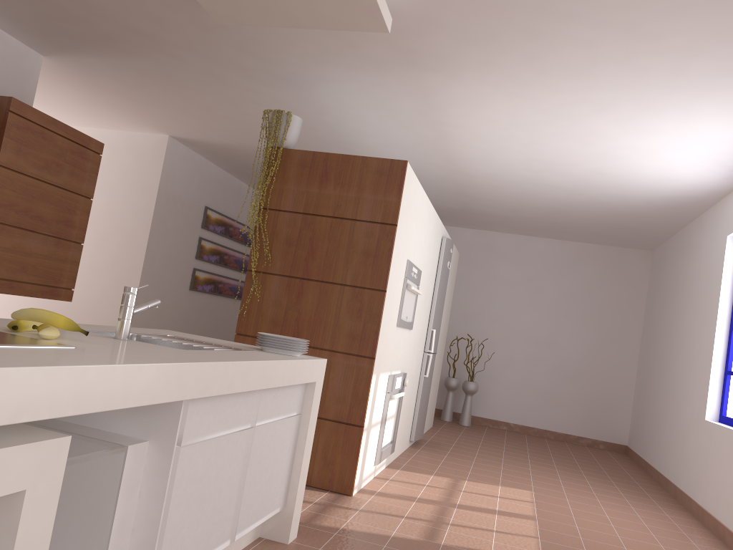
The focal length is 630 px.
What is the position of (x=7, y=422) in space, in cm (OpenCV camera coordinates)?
(-61, 25, 109)

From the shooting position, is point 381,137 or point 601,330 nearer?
point 381,137

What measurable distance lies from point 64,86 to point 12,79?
883 mm

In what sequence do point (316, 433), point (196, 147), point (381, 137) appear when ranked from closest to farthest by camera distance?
point (316, 433), point (381, 137), point (196, 147)

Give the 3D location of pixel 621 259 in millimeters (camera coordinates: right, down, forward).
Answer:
(3196, -193, 7950)

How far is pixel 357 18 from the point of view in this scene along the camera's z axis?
2.92 metres

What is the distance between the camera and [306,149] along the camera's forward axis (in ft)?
19.2

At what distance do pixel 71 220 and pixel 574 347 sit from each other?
5959 millimetres

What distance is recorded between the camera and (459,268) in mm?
8395

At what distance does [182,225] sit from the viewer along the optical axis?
6.66 metres

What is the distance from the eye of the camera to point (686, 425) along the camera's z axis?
17.4 feet

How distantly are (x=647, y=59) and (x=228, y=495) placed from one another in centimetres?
277

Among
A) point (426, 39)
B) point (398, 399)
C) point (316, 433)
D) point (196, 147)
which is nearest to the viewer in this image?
point (426, 39)

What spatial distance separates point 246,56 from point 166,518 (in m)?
2.98

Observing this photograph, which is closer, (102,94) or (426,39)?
(426,39)

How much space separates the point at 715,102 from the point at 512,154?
1685 millimetres

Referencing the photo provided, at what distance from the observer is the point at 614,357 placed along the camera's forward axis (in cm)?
783

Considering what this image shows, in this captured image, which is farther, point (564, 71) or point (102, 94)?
point (102, 94)

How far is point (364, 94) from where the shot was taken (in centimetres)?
424

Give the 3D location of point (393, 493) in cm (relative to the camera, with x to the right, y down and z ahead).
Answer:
(16, 134, 390)

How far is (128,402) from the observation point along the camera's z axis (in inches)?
56.1

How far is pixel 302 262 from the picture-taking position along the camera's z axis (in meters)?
3.89

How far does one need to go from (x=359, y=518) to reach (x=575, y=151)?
3015 millimetres
